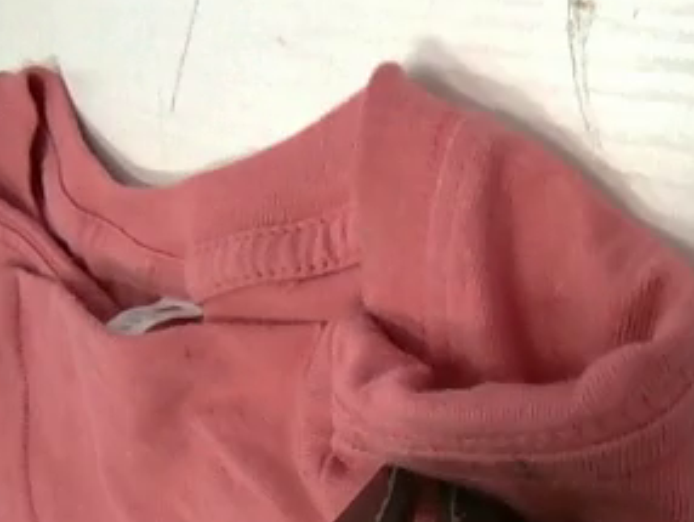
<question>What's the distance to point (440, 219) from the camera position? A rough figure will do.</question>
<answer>13 centimeters</answer>
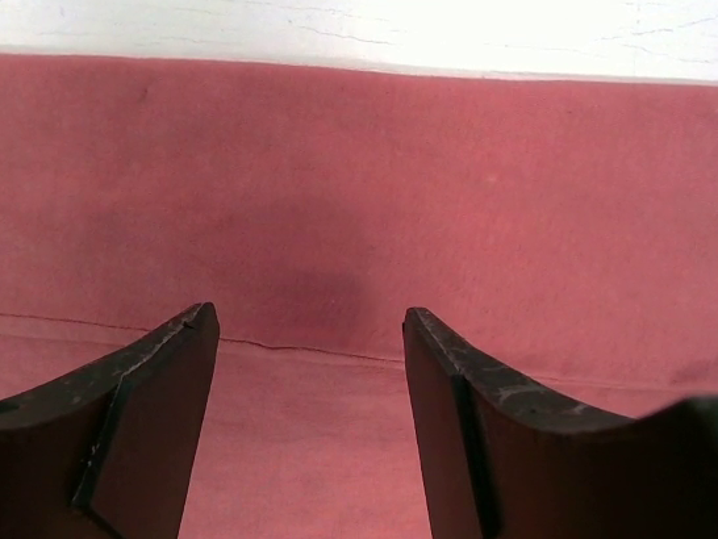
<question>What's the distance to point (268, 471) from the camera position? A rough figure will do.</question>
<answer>20 centimeters</answer>
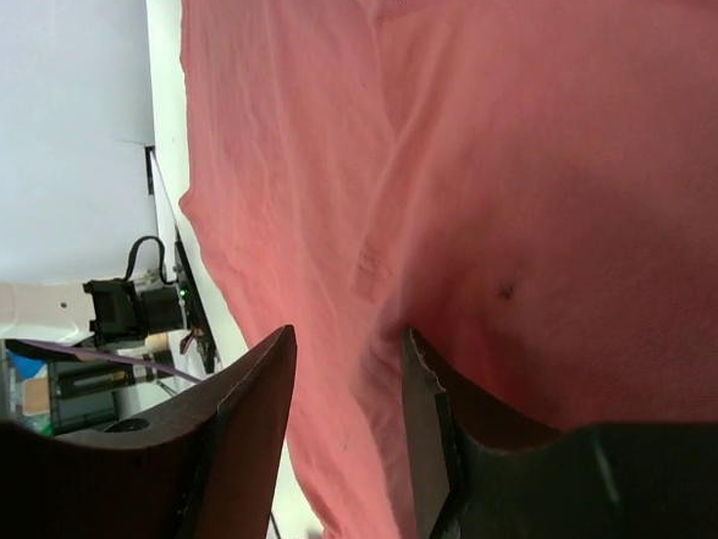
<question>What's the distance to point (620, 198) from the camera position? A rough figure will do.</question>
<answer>10 centimeters</answer>
